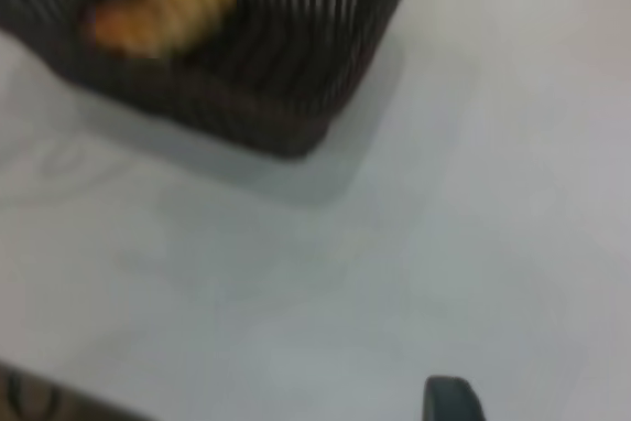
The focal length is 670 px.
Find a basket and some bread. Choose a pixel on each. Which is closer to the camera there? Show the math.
Basket: pixel (285, 109), depth ≈ 42.9 cm
Bread: pixel (159, 14), depth ≈ 52.2 cm
Comparison: 42.9 < 52.2
Answer: basket
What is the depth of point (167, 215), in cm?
50.8
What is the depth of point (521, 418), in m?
0.43
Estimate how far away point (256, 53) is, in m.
0.57
